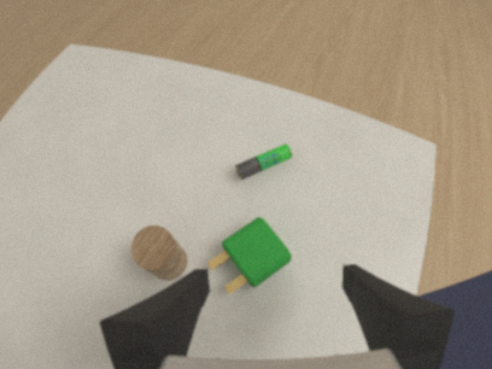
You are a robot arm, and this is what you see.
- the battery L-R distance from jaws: 1 centimeter left
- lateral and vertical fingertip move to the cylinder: 8 centimeters left, then 1 centimeter up
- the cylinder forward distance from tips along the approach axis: 2 centimeters
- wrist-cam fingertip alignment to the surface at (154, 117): 12 centimeters left, then 11 centimeters up
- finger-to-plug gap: 4 centimeters
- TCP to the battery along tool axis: 9 centimeters
